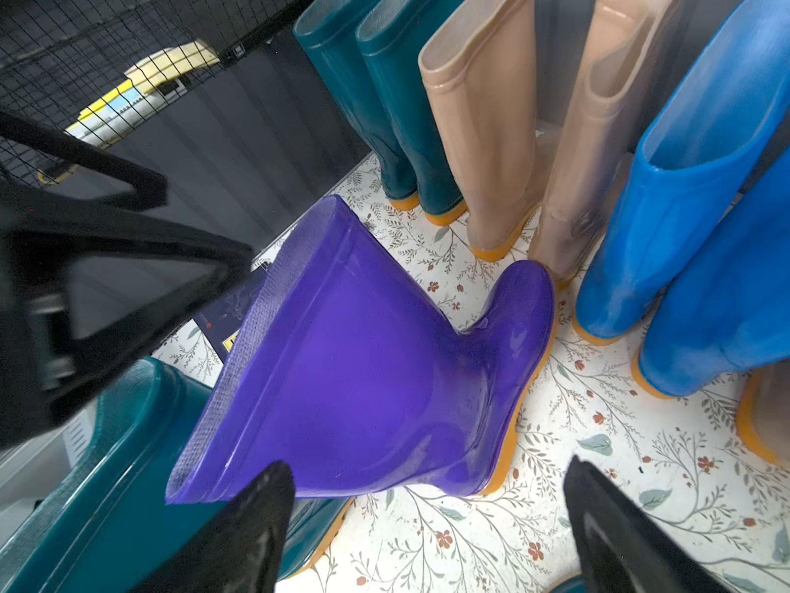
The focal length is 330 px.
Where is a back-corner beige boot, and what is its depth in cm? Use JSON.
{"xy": [644, 29], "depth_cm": 22.6}
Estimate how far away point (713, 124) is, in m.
0.176
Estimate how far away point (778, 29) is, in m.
0.191
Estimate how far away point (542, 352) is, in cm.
34.5
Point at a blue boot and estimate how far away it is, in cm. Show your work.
Pixel: (703, 143)
Opposite edges: (646, 131), (738, 188)
Size in the image = √((738 − 646)² + (188 − 131)²) = 108 px
Real size ≈ 5.9 cm
Depth = focal length × real size / size in the image = 330 × 5.9 / 108 = 18.0 cm
